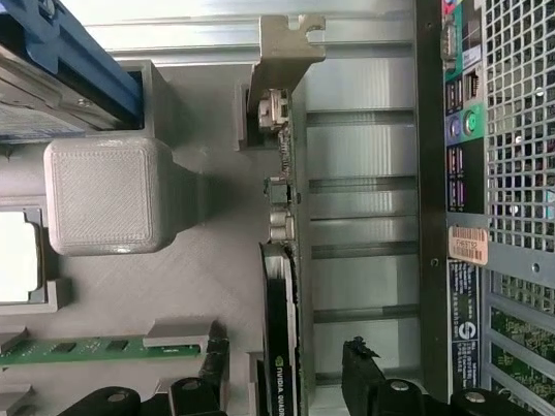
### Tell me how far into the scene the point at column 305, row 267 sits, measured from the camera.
about 24.3 cm

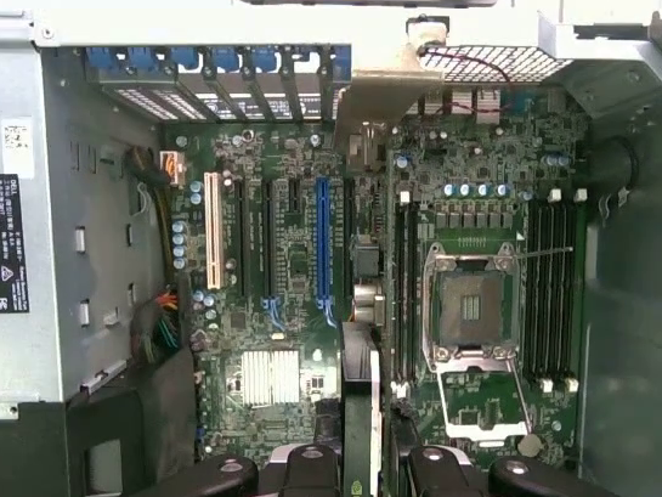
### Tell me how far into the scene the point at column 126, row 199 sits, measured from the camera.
about 31.0 cm

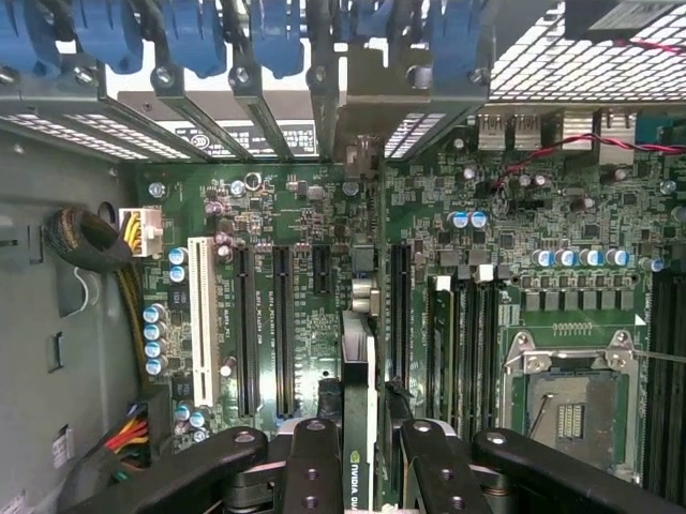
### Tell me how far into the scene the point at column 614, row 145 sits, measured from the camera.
about 18.9 cm

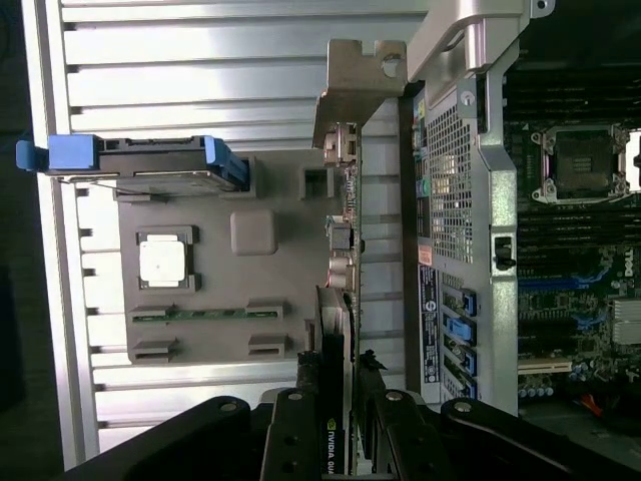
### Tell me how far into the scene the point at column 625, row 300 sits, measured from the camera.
about 39.3 cm

